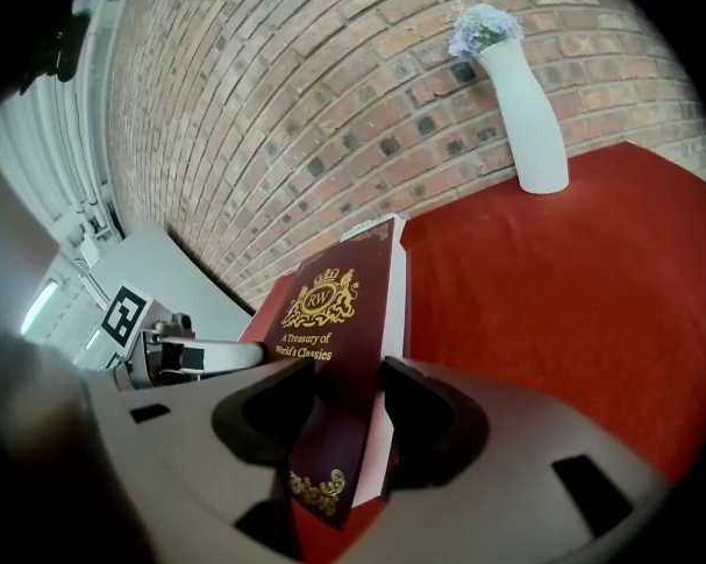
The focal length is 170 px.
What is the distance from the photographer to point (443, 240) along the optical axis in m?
0.276

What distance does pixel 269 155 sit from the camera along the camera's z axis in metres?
0.373

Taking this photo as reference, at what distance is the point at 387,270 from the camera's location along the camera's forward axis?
0.120 m

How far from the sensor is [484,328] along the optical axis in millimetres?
146

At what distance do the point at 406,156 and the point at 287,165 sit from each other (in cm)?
29.5

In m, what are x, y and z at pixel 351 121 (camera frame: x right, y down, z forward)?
(0.000, -0.332, 0.285)

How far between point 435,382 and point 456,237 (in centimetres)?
26.3

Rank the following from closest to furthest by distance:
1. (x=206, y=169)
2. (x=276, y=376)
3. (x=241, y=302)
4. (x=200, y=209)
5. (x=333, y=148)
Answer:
(x=276, y=376) → (x=333, y=148) → (x=206, y=169) → (x=200, y=209) → (x=241, y=302)

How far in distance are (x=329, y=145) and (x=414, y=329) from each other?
0.406 m

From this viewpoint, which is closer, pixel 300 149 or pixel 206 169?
pixel 300 149

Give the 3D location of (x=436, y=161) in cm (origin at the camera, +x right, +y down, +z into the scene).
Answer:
(17.5, -24.8, 30.0)

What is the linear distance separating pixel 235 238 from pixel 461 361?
32.66 inches

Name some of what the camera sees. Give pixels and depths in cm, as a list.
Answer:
- maroon book (333, 305): 12.6 cm

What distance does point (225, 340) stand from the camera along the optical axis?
87.0 cm

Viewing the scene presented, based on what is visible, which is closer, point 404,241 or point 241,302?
point 404,241

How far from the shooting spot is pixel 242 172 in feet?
1.392

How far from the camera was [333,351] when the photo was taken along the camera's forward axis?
0.109m

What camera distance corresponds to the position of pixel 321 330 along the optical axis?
12.1cm
